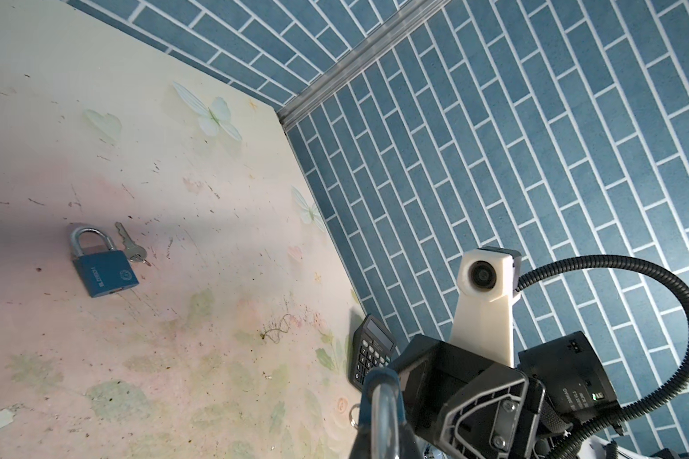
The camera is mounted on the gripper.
Give me the direct distance from the silver key at (135,253) to the small blue padlock at (105,271). Give it in millimeters. No need to be exact. Reply in plain English. -> Looks like 43 mm.
What is the maximum extent of the small blue padlock (millimeters)? No need to be exact. Reply in plain English. -> Looks like 69 mm.
What's the distance from my viewpoint to the small blue padlock (millimeters)? No need to be exact. Reply in plain English. -> It's about 275 mm away.
